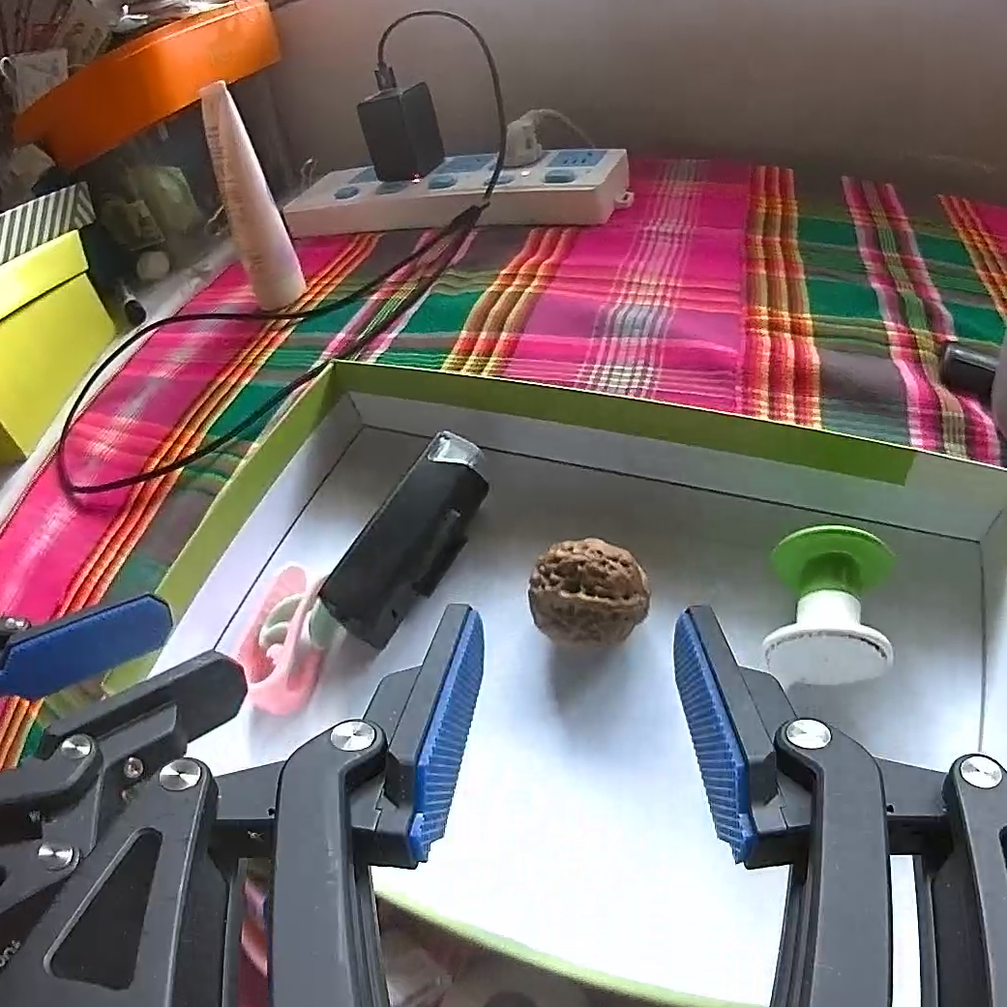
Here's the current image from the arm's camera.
Input: In relation to the spool, is the walnut right or left in the image? Return JSON.
Output: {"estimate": "left"}
Input: With respect to the image's vertical axis, is the spool displaced down or up from the plaid cloth at x=675, y=288? Return JSON.
Output: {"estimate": "down"}
Input: Is the width of the walnut over 4.3 centimeters? Return JSON.
Output: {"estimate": false}
Input: To reach the walnut, does the pink clip need to go left or right, judging by the image? Return JSON.
Output: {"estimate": "right"}
Input: Using the wrist camera's axes, express the position of the pink clip at x=279, y=646 relative to the plaid cloth at x=675, y=288 as left/right, up/down and forward/back distances. In centimetres, please. Use signs: + is right and down and forward. Return JSON.
Output: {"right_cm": -13.4, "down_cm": 13.9, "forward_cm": -12.5}
Input: Toward the power strip, does the spool need to move up or down in the image? Return JSON.
Output: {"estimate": "up"}
Input: Seen from the wrist camera, is moving the spool toward the power strip a move to the right or to the left? Return JSON.
Output: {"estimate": "left"}
Input: Seen from the camera, does the plaid cloth at x=675, y=288 appear closer or farther than the spool? Return JSON.
Output: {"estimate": "farther"}
